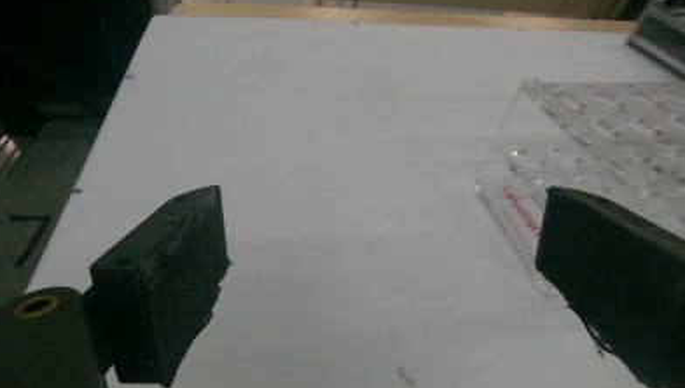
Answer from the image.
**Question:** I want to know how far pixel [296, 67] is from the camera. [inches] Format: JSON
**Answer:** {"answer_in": 12.8}

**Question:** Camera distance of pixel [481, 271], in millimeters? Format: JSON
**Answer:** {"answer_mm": 192}

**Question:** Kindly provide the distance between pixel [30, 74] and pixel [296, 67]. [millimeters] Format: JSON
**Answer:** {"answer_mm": 1145}

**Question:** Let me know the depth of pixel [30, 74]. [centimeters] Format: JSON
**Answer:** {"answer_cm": 106.8}

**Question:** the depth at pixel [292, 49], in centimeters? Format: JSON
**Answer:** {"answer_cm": 34.7}

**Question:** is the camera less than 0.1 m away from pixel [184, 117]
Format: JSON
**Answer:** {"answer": false}

